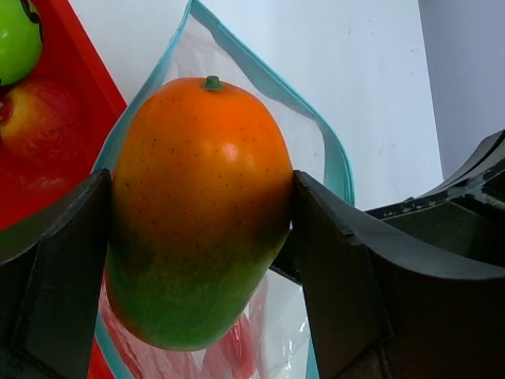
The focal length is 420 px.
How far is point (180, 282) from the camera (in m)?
0.12
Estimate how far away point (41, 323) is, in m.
0.08
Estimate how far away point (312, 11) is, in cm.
58.7
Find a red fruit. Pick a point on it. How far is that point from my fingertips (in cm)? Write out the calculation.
Where the fingertips would meet: at (205, 185), depth ≈ 14.9 cm
Red fruit: at (40, 117), depth ≈ 28.6 cm
Ahead = object depth − fingertip depth = 28.6 − 14.9 = 13.7 cm
Right of the fingertips ≈ -11.6 cm
Down from the fingertips ≈ -2.9 cm
Straight-line distance = √(ahead² + right² + down²) = √(13.7² + (-11.6)² + (-2.9)²) = 18.2 cm
